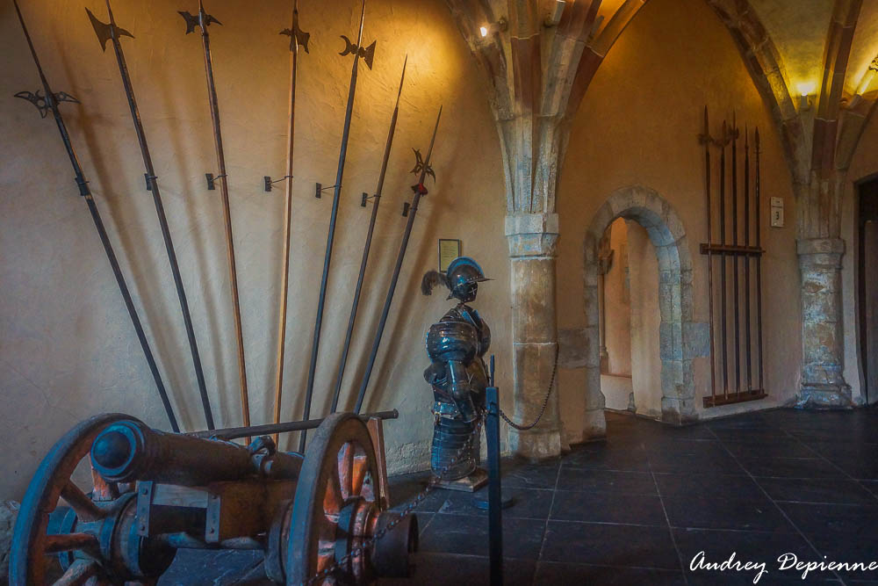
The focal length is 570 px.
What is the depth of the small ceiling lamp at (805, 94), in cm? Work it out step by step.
Edges: (806, 81), (806, 110)
Actual size: about 34.5 cm
Size in pixels = 110 - 81 = 29 px
Depth = focal length * actual size / size in pixels = 570 * 34.5 / 29 = 678.1 cm
